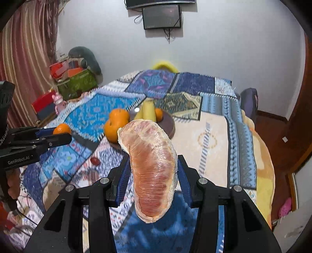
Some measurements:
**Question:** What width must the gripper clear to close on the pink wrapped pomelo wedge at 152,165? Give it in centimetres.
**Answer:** ~4 cm

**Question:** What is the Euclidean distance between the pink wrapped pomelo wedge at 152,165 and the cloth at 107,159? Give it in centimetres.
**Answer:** ~21 cm

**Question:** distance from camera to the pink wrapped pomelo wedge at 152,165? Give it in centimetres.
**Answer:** ~10 cm

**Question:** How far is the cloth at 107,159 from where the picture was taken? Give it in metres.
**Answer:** ~0.27 m

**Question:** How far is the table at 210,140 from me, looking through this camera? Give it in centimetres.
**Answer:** ~29 cm

